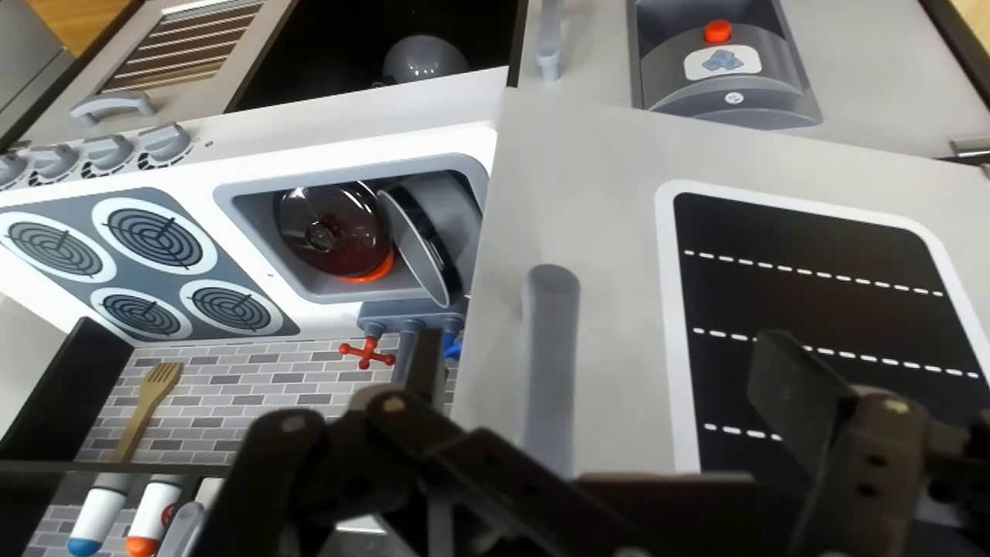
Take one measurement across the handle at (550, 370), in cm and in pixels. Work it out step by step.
True size ≈ 1.5 cm
Opposite edges: (524, 369), (575, 371)
Size in the image = √((575 - 524)² + (371 - 369)²) = 51 px
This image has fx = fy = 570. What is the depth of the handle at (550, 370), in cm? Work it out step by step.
Distance = focal length × true size / size in the image = 570 × 1.5 / 51 = 16.8 cm
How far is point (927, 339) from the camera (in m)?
0.228
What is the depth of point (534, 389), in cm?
16.8
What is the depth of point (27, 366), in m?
0.761
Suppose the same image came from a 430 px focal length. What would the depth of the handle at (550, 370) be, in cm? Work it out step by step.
Distance = focal length × true size / size in the image = 430 × 1.5 / 51 = 12.6 cm
